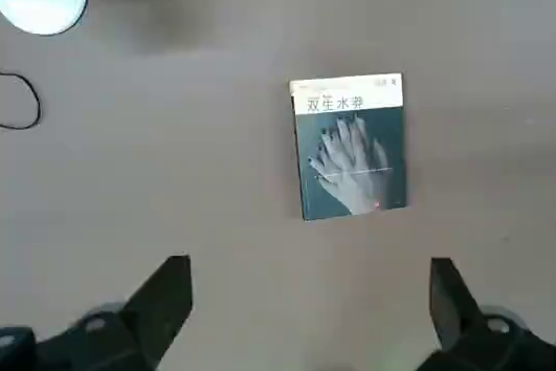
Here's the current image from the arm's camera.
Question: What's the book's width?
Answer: 6.4 inches

